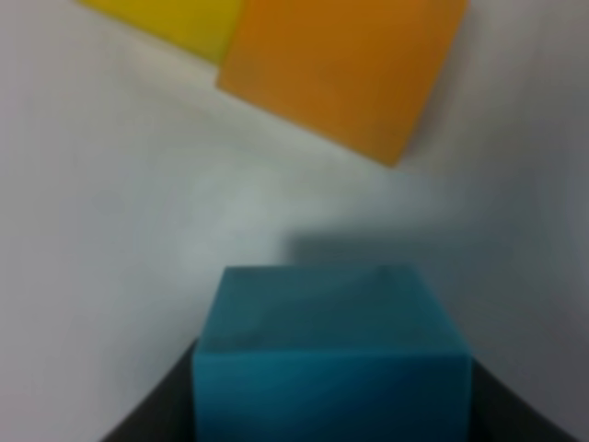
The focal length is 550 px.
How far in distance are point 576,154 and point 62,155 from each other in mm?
136

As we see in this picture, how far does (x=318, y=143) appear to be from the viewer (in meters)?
0.15

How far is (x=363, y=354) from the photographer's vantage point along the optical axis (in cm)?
9.0

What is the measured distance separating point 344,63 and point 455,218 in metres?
0.05

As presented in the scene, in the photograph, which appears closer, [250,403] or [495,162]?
[250,403]

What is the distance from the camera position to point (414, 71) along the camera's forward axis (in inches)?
5.01

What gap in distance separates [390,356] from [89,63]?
117 mm

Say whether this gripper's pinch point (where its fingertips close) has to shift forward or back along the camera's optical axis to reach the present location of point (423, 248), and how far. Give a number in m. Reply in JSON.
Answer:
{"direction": "forward", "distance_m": 0.027}

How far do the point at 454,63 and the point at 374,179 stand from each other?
0.04 m

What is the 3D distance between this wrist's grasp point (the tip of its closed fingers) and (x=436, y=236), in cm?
5.1

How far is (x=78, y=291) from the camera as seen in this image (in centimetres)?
15.8

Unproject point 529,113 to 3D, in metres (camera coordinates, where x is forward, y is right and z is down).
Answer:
(0.141, 0.060, -0.028)

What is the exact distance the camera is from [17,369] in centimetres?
16.1

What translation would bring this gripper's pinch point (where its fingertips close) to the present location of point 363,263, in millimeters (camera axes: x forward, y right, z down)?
(30, 15, -20)

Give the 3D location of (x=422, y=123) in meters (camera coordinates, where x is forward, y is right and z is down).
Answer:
(0.145, 0.034, -0.026)

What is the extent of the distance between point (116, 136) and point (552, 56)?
0.12 metres

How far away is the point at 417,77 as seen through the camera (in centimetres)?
12.7

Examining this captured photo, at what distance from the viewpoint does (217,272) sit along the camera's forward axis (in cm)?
15.3

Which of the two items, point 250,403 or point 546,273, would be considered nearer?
point 250,403

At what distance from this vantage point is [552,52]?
0.455 ft

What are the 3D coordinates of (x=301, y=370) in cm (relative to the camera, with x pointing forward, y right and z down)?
(9.1, 0.1, 2.4)

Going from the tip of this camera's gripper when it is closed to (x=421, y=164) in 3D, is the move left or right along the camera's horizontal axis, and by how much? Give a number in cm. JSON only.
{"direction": "right", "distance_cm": 2.9}

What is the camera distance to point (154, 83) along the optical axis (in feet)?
0.50

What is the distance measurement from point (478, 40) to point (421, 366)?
0.297 ft

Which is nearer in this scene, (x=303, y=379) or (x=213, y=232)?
(x=303, y=379)
